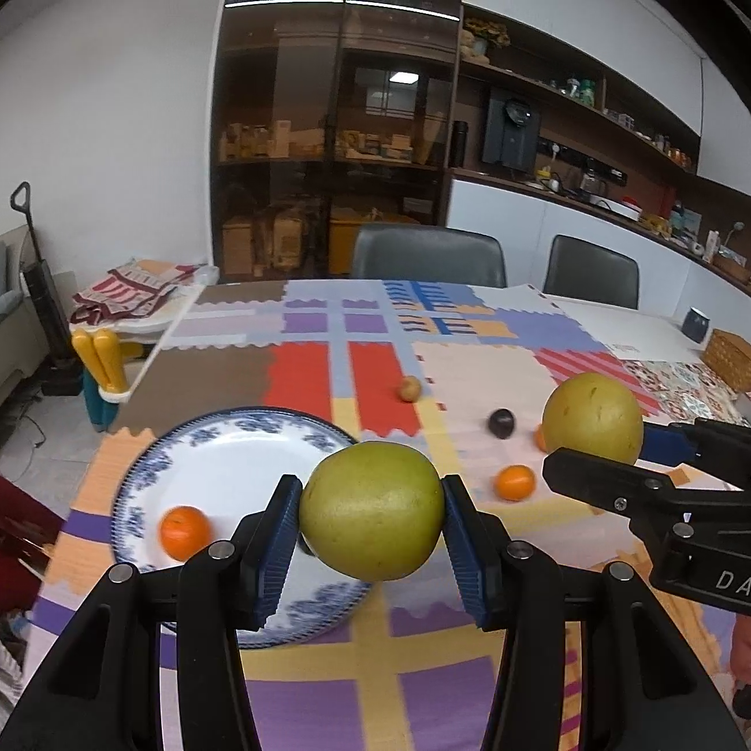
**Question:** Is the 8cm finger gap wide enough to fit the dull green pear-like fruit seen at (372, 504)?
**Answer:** Yes

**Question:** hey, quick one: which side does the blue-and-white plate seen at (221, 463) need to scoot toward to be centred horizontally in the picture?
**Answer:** Right

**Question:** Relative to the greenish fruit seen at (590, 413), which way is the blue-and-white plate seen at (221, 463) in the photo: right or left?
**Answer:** Left

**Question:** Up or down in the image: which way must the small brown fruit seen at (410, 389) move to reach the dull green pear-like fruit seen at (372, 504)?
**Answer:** Down

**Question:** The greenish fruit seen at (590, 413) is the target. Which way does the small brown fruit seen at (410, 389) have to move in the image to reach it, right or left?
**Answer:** Right

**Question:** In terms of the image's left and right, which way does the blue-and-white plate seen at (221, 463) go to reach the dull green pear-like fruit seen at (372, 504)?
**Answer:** Right

